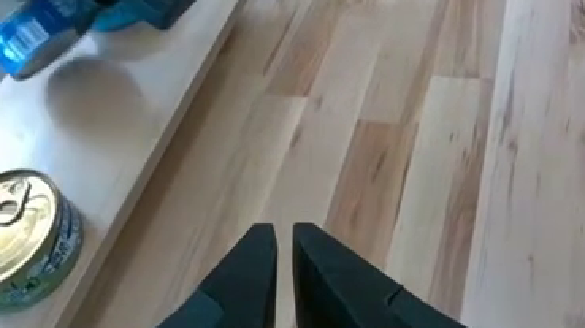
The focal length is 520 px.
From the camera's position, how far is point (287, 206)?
35.0cm

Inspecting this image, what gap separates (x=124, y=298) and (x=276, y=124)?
16.9 centimetres

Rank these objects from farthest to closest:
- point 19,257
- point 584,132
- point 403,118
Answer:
1. point 403,118
2. point 584,132
3. point 19,257

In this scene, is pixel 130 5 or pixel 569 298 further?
pixel 130 5

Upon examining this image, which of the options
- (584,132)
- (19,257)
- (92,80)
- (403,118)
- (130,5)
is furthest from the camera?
(92,80)

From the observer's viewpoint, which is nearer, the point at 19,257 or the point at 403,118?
the point at 19,257

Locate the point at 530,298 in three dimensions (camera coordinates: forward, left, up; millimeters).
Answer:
(283, -124, -71)

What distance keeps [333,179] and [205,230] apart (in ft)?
0.31

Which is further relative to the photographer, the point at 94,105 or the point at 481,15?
the point at 481,15

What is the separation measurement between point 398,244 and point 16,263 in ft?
0.73

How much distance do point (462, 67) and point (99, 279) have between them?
304 millimetres

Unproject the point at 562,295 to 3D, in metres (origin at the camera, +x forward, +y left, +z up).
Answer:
(0.281, -0.139, -0.068)

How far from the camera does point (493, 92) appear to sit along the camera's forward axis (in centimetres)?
37.3

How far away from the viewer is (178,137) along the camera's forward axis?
413 millimetres

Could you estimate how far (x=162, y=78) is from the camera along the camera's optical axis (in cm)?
39.5

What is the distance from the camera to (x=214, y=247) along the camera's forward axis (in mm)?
343

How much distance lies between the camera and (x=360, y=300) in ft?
0.24

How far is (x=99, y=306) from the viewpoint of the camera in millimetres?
333

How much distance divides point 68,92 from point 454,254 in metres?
0.32

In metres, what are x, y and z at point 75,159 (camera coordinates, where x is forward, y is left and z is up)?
(0.359, 0.158, 0.003)

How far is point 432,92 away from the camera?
38.5 centimetres

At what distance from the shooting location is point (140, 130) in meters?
0.36

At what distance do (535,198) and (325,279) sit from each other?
27.4 centimetres
